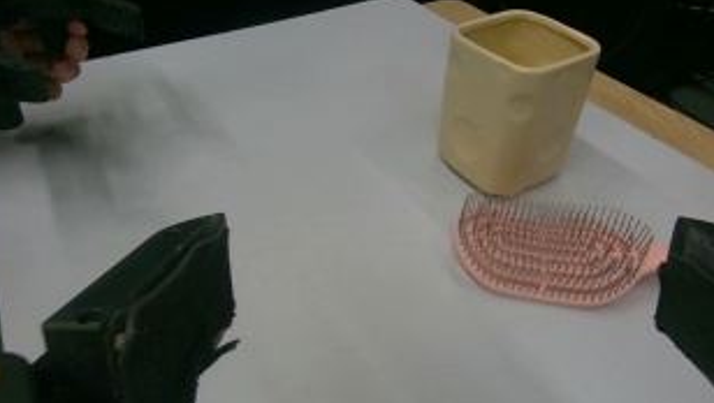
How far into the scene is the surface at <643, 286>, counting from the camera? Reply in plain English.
The camera is 310 millimeters from the surface at <643, 286>.
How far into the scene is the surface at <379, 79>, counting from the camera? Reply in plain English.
The camera is 512 millimeters from the surface at <379, 79>.
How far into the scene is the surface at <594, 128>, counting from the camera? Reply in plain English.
The camera is 443 millimeters from the surface at <594, 128>.
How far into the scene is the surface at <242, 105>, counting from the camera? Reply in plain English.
The camera is 476 millimeters from the surface at <242, 105>.
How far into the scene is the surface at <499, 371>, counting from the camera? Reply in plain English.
The camera is 269 millimeters from the surface at <499, 371>.
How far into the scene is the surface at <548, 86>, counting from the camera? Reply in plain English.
The camera is 307 millimeters from the surface at <548, 86>.
